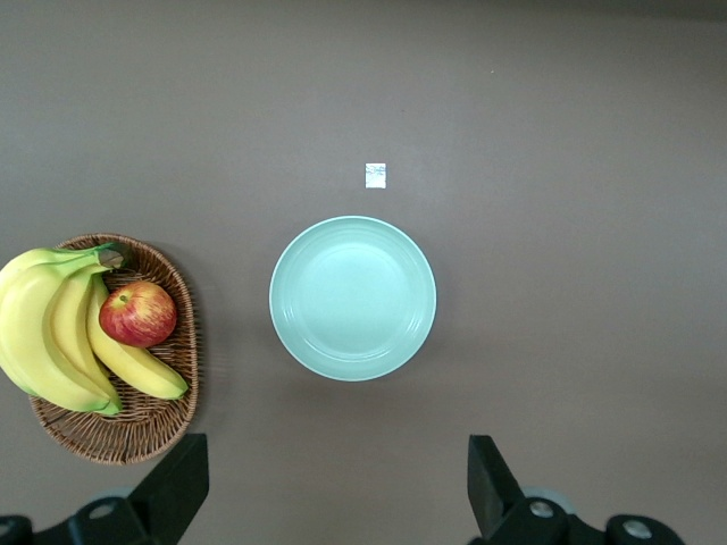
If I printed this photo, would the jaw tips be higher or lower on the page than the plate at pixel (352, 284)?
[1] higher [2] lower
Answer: 2
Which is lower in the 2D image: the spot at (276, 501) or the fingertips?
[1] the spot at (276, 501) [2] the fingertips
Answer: 1
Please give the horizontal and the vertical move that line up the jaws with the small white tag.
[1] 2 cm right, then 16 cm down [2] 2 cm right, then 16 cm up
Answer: 2
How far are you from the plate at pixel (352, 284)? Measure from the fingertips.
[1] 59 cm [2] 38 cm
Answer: 2
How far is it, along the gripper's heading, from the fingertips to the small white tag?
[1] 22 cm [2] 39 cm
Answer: 2
